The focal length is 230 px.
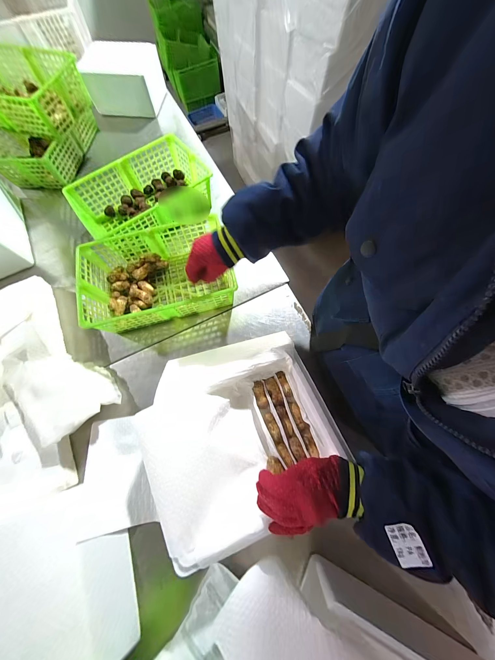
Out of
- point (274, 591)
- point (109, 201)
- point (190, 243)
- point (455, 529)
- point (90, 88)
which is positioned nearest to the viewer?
point (455, 529)

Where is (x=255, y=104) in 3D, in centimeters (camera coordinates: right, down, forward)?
(3.8, -112.0, 112.3)

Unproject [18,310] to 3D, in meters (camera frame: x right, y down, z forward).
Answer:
(-0.527, -0.044, 0.520)

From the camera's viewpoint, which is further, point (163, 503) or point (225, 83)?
point (225, 83)

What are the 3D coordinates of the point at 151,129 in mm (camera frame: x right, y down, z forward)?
(-344, -720, 814)

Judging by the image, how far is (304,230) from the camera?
371 millimetres

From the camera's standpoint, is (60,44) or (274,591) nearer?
(274,591)

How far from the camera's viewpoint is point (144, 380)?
523mm

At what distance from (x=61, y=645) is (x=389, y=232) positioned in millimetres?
693

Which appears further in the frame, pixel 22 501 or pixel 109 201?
pixel 109 201

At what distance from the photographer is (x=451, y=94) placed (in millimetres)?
126

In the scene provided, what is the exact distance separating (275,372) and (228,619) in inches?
14.23

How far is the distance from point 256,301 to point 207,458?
0.372 m

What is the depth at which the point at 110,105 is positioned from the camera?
30.77 inches

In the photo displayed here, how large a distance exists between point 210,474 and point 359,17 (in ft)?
3.974

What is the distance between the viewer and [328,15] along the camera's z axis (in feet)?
2.243

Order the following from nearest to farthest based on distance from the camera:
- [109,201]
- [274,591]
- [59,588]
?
[274,591] → [59,588] → [109,201]

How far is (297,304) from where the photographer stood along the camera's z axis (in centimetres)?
58.5

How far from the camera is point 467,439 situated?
13.5 centimetres

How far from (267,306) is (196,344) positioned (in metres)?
0.205

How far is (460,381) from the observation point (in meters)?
0.168

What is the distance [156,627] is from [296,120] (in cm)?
158.9

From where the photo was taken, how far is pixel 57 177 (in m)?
0.677
